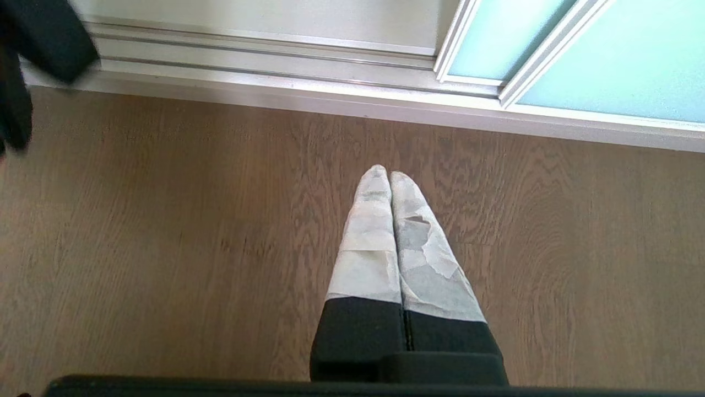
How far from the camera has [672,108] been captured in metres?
0.543

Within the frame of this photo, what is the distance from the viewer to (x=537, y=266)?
61.3cm

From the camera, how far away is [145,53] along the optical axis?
1.975 feet

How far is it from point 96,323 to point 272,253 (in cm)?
30.5

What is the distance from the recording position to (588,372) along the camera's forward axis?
583 mm

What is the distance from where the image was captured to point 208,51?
60.5 cm

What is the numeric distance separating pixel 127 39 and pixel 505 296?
2.557 ft

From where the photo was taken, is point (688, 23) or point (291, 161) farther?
point (291, 161)

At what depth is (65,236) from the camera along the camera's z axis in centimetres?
60.4

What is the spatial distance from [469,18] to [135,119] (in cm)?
58.4

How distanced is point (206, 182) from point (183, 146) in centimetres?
8.0

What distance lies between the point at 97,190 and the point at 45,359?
280mm

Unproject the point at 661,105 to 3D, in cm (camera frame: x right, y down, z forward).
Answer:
(46.5, -14.4, 53.6)

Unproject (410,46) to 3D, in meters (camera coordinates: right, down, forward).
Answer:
(0.095, -0.262, 0.605)

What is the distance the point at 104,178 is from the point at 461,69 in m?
0.634

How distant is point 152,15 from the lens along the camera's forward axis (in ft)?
2.008

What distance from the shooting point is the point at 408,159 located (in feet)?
2.107

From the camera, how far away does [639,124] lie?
0.588 m

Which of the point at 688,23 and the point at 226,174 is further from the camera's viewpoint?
the point at 226,174

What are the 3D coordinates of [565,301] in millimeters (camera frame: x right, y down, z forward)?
(360, 172, 604)
